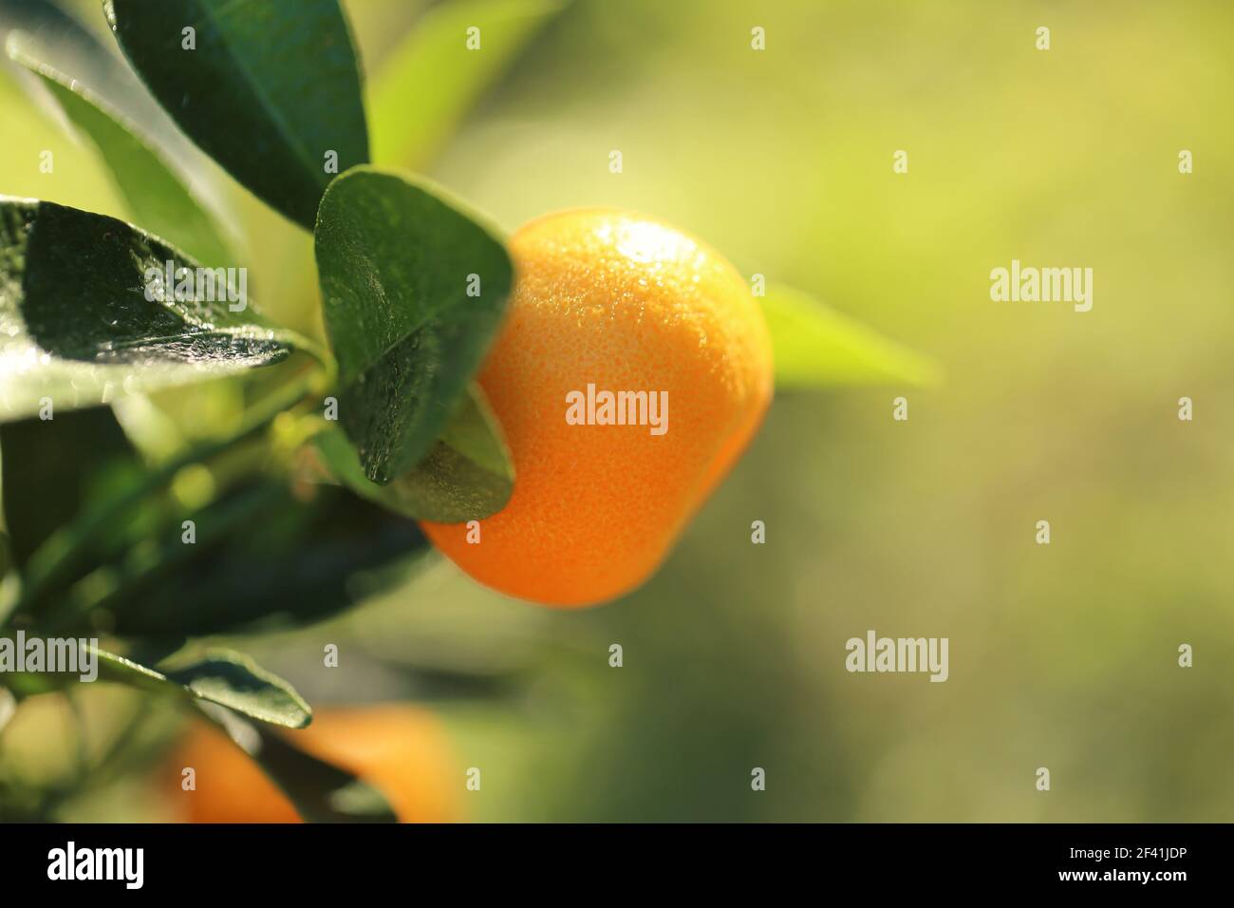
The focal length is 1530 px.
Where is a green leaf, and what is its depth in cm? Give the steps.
Position in the image: (403, 311)
Edge pixels: (403, 177), (403, 471)
Apparent size = 471 − 177 = 294 px
Actual size ≈ 3.0 cm
Depth = focal length × actual size / apparent size = 1530 × 3.0 / 294 = 15.6 cm
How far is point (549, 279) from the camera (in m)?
0.181
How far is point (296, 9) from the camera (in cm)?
18.2
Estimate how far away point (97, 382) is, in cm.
16.0
